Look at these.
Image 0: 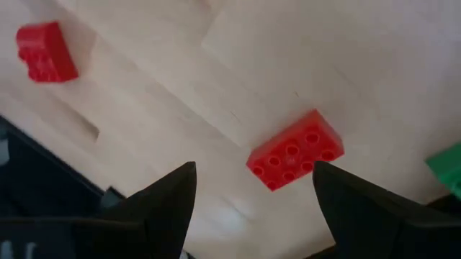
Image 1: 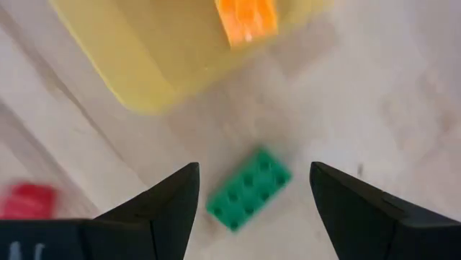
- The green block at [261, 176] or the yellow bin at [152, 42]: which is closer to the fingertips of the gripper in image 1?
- The green block.
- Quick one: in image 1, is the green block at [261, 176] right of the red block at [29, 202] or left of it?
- Right.
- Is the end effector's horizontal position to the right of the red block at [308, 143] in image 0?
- Nope.
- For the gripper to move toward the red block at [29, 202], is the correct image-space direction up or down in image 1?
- Down.
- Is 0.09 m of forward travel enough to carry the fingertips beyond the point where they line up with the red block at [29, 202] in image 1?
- Yep.
